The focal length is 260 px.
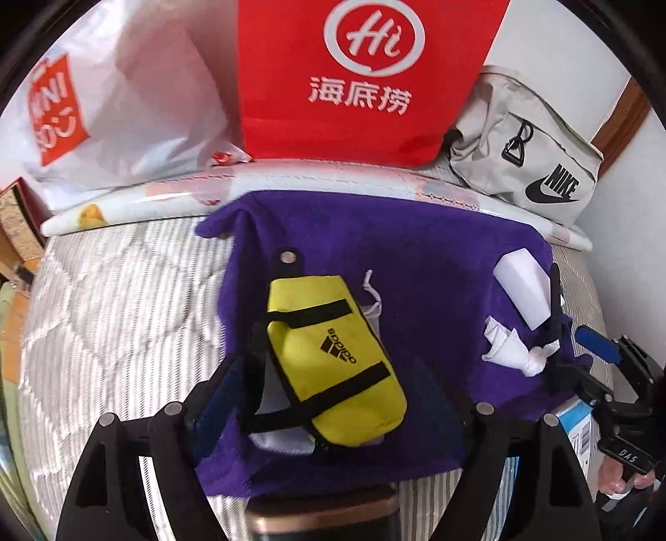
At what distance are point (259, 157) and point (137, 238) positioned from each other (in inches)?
6.08

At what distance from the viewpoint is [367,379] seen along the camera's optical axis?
13.7cm

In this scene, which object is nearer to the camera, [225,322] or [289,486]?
[289,486]

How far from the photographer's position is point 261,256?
18.4cm

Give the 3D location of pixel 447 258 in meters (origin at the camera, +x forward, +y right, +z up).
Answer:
(0.228, 0.115, 0.029)

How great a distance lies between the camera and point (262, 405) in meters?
0.12

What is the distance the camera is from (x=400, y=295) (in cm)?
20.4

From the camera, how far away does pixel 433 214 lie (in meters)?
0.21

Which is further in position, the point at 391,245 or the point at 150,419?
the point at 391,245

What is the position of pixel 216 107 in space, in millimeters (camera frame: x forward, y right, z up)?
(187, -111, 179)

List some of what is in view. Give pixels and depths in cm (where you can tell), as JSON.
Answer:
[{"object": "striped bed", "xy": [104, 312]}, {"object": "purple towel", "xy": [416, 266], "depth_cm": 21.8}, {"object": "yellow pouch", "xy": [333, 358], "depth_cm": 13.7}]

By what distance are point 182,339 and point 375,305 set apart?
150 mm

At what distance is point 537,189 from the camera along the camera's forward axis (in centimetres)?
24.0

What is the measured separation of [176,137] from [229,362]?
0.655 ft

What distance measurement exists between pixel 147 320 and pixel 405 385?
0.676ft

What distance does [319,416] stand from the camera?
11.8 cm

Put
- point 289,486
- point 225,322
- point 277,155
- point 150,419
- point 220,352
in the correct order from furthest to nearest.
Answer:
point 277,155 → point 220,352 → point 225,322 → point 289,486 → point 150,419

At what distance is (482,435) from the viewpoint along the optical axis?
0.189 feet
